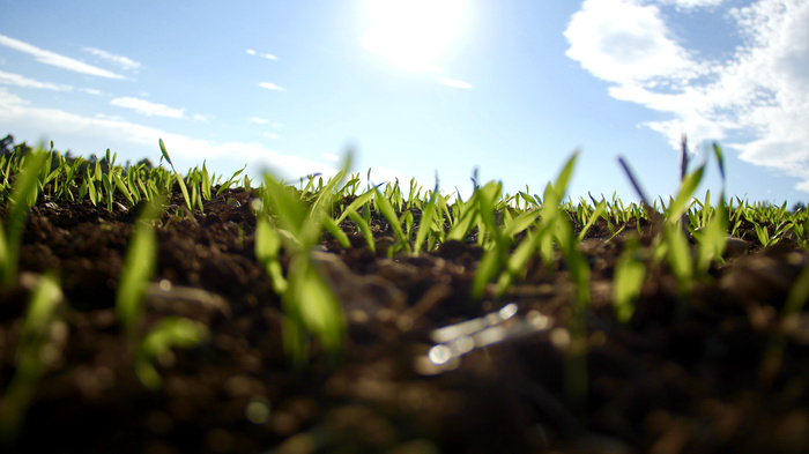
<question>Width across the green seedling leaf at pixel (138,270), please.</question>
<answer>roughly 9 millimetres</answer>
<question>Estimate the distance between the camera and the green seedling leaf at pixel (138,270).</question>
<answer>roughly 170 millimetres</answer>
